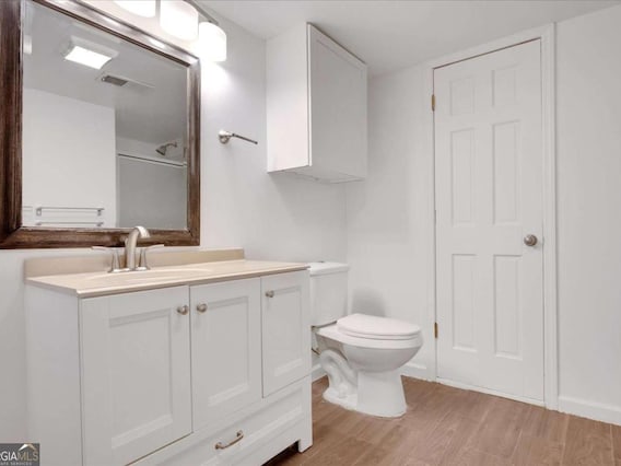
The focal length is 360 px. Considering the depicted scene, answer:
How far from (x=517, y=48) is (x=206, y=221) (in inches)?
79.2

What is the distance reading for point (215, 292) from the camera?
1.24 meters

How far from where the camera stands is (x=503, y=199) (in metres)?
2.13

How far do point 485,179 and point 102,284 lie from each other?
2076mm

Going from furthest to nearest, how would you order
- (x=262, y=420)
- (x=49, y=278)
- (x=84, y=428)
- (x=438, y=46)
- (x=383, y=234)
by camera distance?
(x=383, y=234) > (x=438, y=46) > (x=262, y=420) > (x=49, y=278) > (x=84, y=428)

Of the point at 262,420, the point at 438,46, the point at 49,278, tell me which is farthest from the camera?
the point at 438,46

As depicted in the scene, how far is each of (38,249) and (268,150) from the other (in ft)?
4.00

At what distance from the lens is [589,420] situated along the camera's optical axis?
1.82 meters

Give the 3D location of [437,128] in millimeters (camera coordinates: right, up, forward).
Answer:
(842, 689, 2361)

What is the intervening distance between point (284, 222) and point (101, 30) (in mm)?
1266

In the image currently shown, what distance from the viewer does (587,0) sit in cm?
175

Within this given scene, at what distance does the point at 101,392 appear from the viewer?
0.96 metres

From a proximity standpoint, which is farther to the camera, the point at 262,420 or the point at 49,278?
the point at 262,420

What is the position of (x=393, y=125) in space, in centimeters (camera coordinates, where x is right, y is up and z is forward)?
(59, 77, 258)

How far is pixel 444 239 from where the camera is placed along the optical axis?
235 cm

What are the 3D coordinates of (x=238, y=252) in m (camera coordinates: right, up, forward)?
(-0.37, -0.10, 1.90)

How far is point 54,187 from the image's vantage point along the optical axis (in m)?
1.31

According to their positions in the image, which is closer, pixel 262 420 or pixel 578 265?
pixel 262 420

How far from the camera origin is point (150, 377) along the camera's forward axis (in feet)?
3.49

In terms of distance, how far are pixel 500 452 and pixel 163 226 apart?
5.88 ft

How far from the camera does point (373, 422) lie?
1850 millimetres

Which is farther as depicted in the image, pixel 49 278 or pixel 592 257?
pixel 592 257

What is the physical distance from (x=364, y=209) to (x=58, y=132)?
6.31ft
